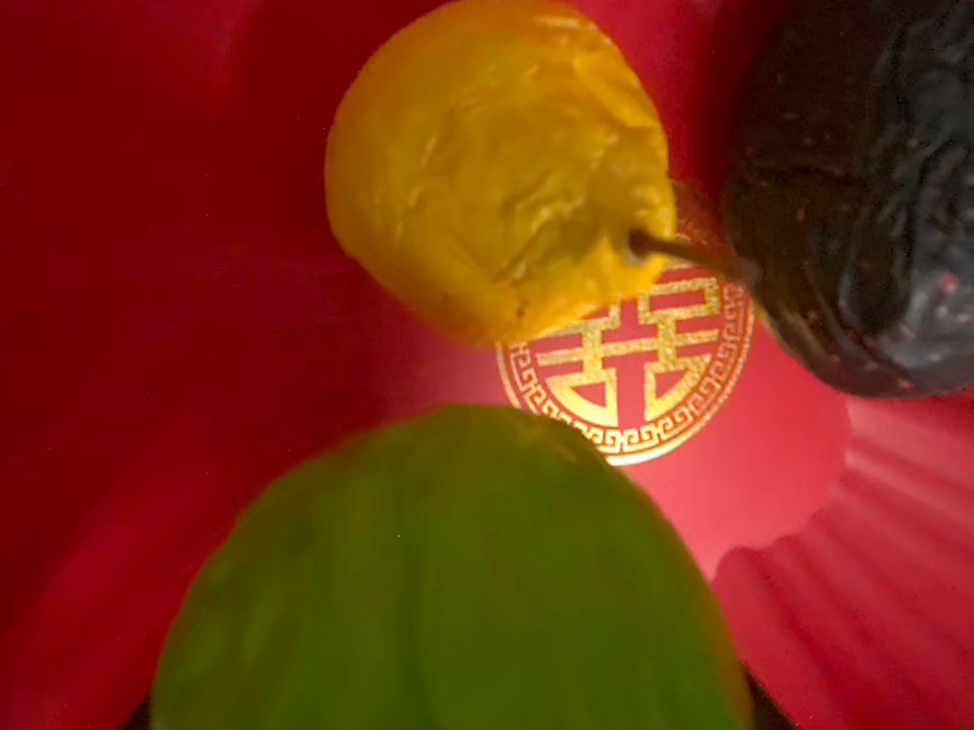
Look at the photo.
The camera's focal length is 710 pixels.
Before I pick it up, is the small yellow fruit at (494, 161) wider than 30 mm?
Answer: yes
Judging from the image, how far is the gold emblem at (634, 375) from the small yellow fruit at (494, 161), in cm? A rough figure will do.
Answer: approximately 8 cm
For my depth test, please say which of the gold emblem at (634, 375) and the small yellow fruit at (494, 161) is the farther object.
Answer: the gold emblem
